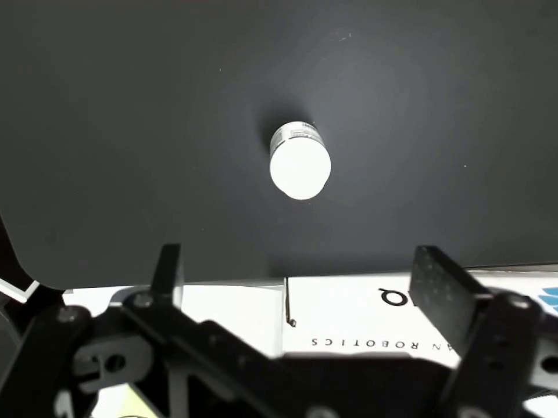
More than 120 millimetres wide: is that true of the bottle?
no

